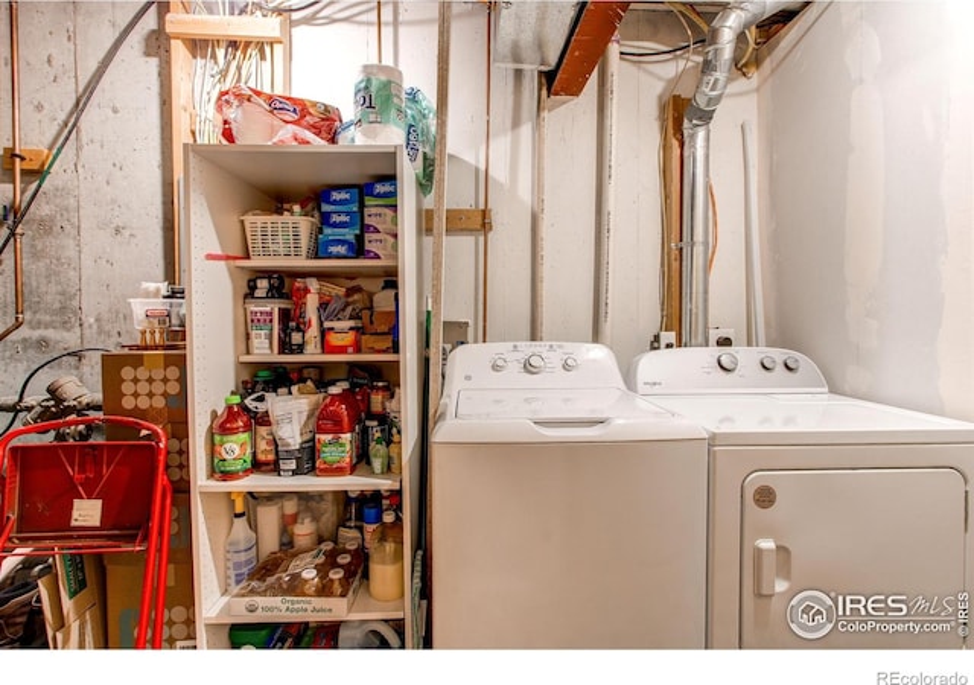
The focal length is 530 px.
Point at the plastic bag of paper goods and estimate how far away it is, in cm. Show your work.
Location: (274, 119)
Edge pixels: (216, 111), (340, 125)
Size in the image = sqrt((340 - 216)^2 + (125 - 111)^2) = 125 px
Physical size: about 34.6 cm
Depth = focal length * physical size / size in the image = 530 * 34.6 / 125 = 146.7 cm
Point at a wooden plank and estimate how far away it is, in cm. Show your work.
Location: (671, 215)
Edge pixels: (674, 96), (677, 343)
Size in the image = sqrt((677 - 674)^2 + (343 - 96)^2) = 247 px
Physical size: about 95.6 cm
Depth = focal length * physical size / size in the image = 530 * 95.6 / 247 = 205.1 cm
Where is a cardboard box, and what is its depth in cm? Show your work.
Location: (296, 606)
Edge pixels: (230, 609), (353, 602)
Size in the image = sqrt((353 - 230)^2 + (609 - 602)^2) = 123 px
Physical size: about 33.8 cm
Depth = focal length * physical size / size in the image = 530 * 33.8 / 123 = 145.6 cm
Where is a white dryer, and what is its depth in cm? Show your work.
Location: (822, 506)
Edge pixels: (670, 350), (959, 646)
Size in the image = sqrt((959 - 670)^2 + (646 - 350)^2) = 414 px
Physical size: about 97.2 cm
Depth = focal length * physical size / size in the image = 530 * 97.2 / 414 = 124.4 cm
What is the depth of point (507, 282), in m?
2.06
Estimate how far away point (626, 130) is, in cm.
207.4
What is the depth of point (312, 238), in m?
1.60
